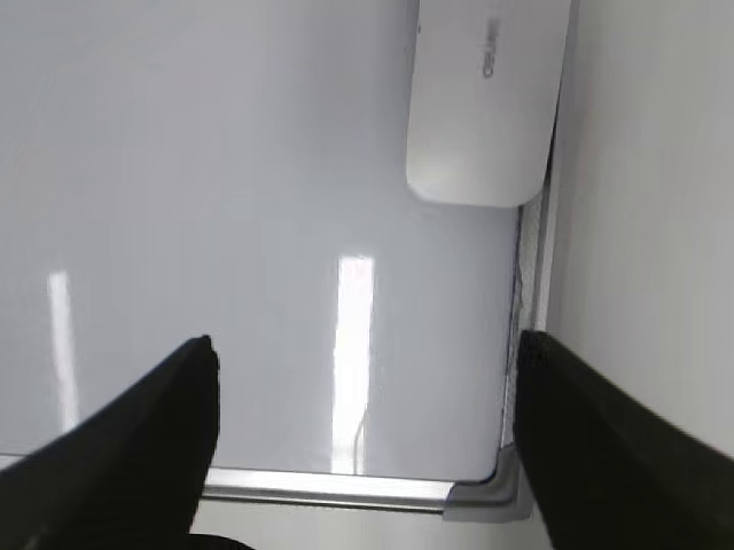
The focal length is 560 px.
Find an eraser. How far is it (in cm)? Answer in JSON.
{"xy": [487, 99], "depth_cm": 23.8}
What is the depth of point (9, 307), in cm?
30.9
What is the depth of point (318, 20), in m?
0.272
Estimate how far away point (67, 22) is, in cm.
28.0
